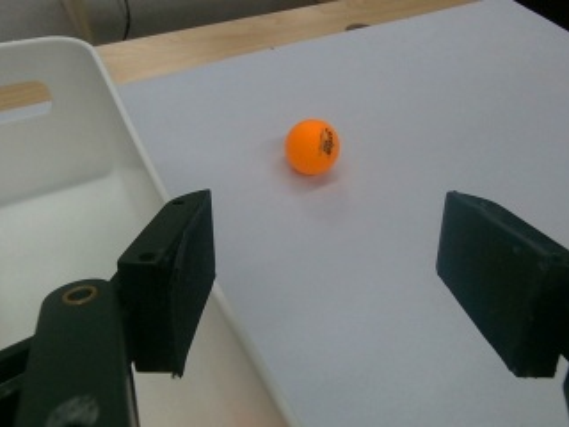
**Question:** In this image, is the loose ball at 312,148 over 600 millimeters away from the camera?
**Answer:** No.

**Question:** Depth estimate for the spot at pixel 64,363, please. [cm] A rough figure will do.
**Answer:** Looks like 5 centimeters.

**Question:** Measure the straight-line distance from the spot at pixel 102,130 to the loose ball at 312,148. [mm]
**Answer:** About 137 millimeters, straight-line.

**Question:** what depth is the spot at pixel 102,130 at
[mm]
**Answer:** Depth: 246 millimeters.

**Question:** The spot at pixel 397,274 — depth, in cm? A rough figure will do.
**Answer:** I'd say 25 centimeters.

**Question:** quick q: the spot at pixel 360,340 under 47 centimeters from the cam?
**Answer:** Yes.

